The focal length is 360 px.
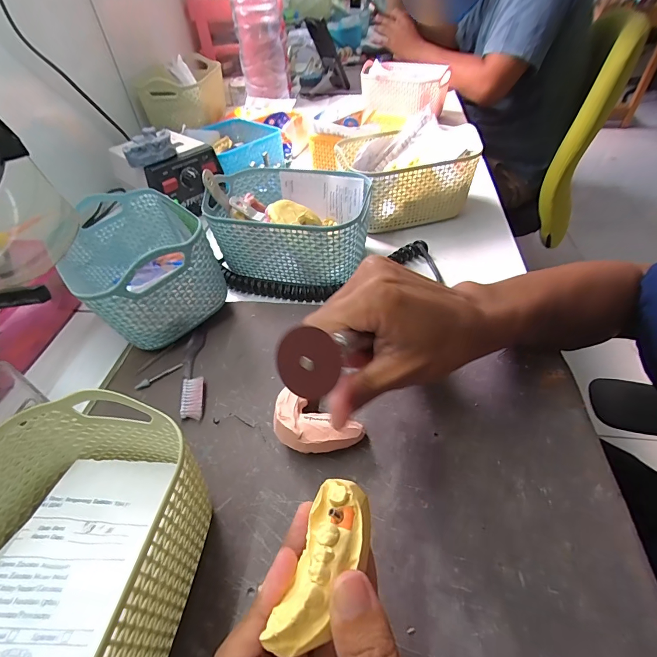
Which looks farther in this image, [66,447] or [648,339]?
[648,339]

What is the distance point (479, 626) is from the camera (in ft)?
0.64

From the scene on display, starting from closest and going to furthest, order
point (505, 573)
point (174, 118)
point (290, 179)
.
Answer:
1. point (505, 573)
2. point (290, 179)
3. point (174, 118)

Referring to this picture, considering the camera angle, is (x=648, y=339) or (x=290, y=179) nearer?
(x=648, y=339)

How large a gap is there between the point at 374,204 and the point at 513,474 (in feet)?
1.03

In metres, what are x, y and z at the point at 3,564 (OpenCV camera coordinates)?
(-0.167, 0.122, 0.188)

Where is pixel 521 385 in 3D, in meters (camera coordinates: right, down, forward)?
(0.158, 0.047, 0.298)

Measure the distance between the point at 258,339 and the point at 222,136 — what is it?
0.45 m

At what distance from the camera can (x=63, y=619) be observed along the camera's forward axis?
0.545 ft

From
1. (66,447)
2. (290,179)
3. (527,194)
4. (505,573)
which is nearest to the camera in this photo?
(505,573)

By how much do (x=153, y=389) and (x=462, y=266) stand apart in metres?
0.35

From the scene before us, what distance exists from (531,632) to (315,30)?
1.06m

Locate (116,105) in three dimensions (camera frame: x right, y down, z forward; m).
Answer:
(-0.371, -0.390, 0.636)

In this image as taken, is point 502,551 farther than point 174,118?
No

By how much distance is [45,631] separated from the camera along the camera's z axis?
6.44 inches

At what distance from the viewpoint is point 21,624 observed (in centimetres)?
16.6

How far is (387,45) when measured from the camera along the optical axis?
3.403ft

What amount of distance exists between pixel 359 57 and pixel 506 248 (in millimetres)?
1022

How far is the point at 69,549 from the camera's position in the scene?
19.2 centimetres

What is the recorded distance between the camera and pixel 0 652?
0.520ft

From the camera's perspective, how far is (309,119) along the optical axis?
0.91 meters

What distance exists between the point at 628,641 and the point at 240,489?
9.05 inches

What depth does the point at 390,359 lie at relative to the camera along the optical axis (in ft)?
0.68
